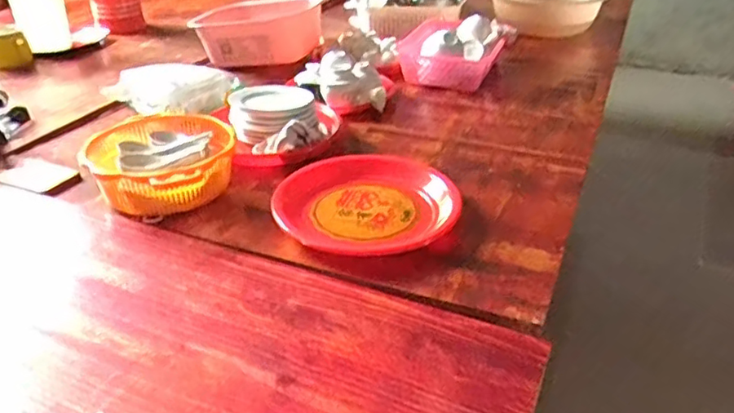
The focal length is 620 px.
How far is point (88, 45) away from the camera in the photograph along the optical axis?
1618mm

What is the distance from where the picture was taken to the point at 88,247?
0.825 meters

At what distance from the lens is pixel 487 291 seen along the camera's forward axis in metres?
0.725

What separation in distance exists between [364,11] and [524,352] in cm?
111.5

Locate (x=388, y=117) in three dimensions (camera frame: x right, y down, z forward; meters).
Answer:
(0.042, -0.171, 1.194)

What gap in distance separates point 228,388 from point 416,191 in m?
0.415

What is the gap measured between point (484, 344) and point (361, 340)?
0.430 feet

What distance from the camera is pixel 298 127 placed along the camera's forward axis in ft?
3.286

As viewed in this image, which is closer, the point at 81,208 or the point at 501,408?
the point at 501,408

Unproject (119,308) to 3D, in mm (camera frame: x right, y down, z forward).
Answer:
(-281, 116, 703)

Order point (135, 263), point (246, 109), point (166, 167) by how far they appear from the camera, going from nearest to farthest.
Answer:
point (135, 263) < point (166, 167) < point (246, 109)

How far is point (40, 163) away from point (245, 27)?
540 millimetres

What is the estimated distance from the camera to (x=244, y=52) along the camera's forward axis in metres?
1.370

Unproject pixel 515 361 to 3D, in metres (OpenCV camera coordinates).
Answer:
(0.153, 0.160, 0.636)

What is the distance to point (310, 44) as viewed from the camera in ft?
4.585

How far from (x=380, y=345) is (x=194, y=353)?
0.195 m

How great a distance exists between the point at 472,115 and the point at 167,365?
0.712m

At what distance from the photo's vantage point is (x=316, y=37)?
55.19 inches

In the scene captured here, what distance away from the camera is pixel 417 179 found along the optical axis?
919 millimetres

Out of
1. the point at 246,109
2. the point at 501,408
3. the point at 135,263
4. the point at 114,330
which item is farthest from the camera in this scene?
the point at 246,109

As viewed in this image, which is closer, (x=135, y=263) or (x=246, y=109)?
(x=135, y=263)

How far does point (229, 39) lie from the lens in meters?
1.372

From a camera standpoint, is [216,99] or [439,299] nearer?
[439,299]
